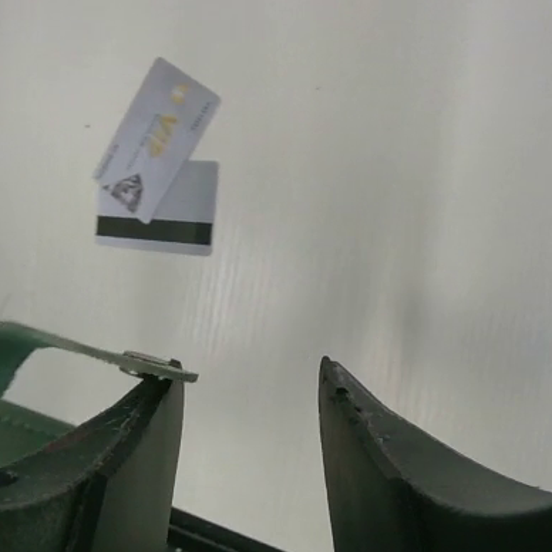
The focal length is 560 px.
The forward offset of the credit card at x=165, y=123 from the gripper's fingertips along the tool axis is 8 in.
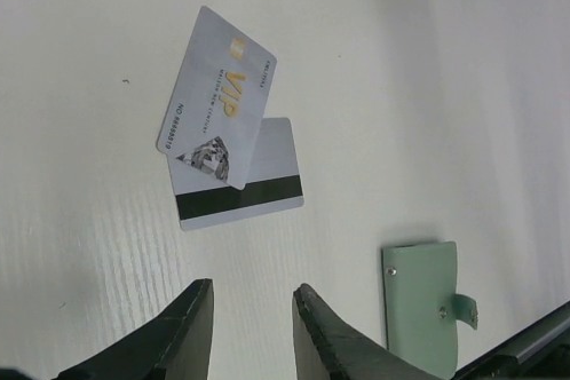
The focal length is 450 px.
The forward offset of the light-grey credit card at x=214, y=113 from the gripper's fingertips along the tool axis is 5 in.
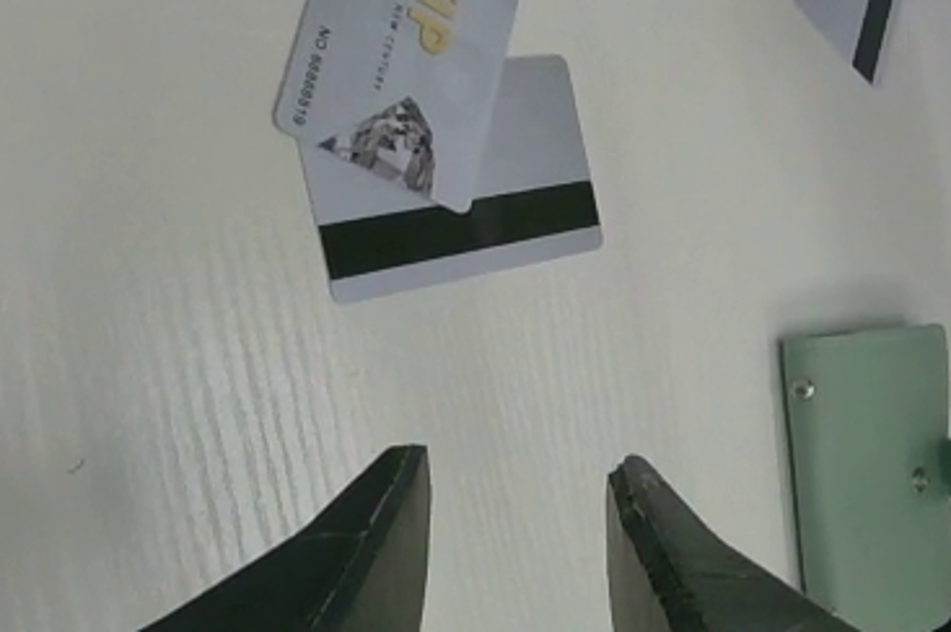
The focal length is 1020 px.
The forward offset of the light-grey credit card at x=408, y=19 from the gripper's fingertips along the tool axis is 5 in.
